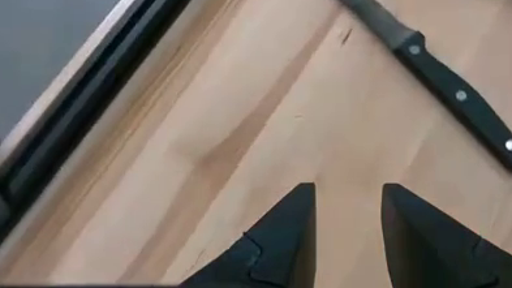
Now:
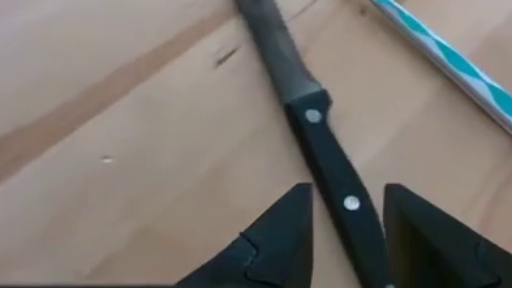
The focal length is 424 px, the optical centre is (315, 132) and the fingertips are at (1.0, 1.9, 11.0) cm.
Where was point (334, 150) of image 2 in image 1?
[436, 65]
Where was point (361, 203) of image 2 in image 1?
[467, 95]
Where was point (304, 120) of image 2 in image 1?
[409, 54]
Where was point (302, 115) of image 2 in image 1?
[407, 51]
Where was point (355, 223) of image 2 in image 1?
[468, 108]
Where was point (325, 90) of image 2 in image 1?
[417, 31]
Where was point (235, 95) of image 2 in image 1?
[360, 56]
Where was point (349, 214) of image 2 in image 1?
[461, 103]
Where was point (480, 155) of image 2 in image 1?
out of view
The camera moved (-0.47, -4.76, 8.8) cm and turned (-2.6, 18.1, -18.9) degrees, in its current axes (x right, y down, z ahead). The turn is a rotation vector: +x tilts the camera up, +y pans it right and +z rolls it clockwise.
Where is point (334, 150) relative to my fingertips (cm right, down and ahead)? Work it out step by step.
In image 1: (436, 65)
Lens distortion: small
With the camera's turn undone = (436, 65) rotated by (2.6, -18.1, 18.9) degrees = (319, 69)
Disparity in y = 69 − 150 = -81 px
Pixels from centre = 69 − 132 = -63 px
Depth = (focal length × move down − pixels from centre × move ahead) / disparity = (424 × (-4.76) − (-63) × 8.8) / (-81) = (-2018.24 − (-554.4)) / (-81) = -1463.84 / (-81) = 18.1 cm
Right of the camera = (x − centre x) × depth / focal length = (334 − 315) × 18.1 / 424 = 0.8 cm
Down from the camera = (y − centre y) × depth / focal length = (150 − 132) × 18.1 / 424 = 0.8 cm
Offset = (right, down, depth) − fingertips = (0.8, 0.8, 18.1) − (1.0, 1.9, 11.0) = (-0.2, -1.1, 7.1) cm
Would closing now pinch that exact spot? no
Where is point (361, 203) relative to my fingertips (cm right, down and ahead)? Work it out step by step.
In image 1: (467, 95)
Lens distortion: small
With the camera's turn undone = (467, 95) rotated by (2.6, -18.1, 18.9) degrees = (336, 106)
Disparity in y = 106 − 203 = -97 px
Pixels from centre = 106 − 132 = -26 px
Depth = (focal length × move down − pixels from centre × move ahead) / disparity = (424 × (-4.76) − (-26) × 8.8) / (-97) = (-2018.24 − (-228.8)) / (-97) = -1789.44 / (-97) = 18.4 cm
Right of the camera = (x − centre x) × depth / focal length = (361 − 315) × 18.4 / 424 = 2.0 cm
Down from the camera = (y − centre y) × depth / focal length = (203 − 132) × 18.4 / 424 = 3.1 cm
Offset = (right, down, depth) − fingertips = (2.0, 3.1, 18.4) − (1.0, 1.9, 11.0) = (1.0, 1.2, 7.4) cm
Would closing now pinch that exact spot? no
